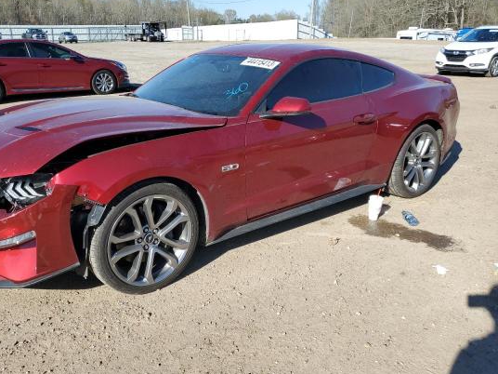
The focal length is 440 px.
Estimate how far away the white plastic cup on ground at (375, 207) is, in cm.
407.0
